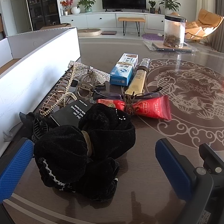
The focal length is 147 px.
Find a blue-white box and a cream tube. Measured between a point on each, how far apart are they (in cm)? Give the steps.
Blue-white box: pixel (124, 69), depth ≈ 31.8 cm
Cream tube: pixel (138, 77), depth ≈ 30.8 cm
Gap in the image plane ≈ 3.5 cm
Depth gap = 31.8 − 30.8 = 1.0 cm
Total distance = √(gap in the image plane² + depth gap²) = √(3.5² + 1.0²) = 3.6 cm
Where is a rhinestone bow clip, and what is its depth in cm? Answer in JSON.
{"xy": [89, 70], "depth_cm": 27.4}
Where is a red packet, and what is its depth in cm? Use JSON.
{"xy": [137, 107], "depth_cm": 22.2}
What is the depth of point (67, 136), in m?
0.12
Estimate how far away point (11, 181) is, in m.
0.07
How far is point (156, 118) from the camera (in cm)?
22.1
